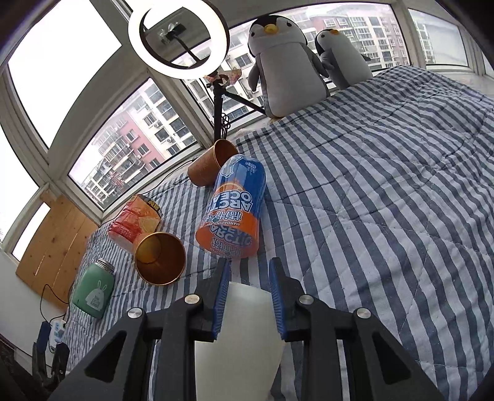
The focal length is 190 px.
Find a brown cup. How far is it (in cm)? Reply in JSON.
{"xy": [204, 169], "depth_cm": 30.6}
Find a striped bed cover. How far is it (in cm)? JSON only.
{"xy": [378, 209], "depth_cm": 16.0}
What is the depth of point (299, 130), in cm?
33.4
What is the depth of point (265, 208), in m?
0.244
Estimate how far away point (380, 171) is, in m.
0.185
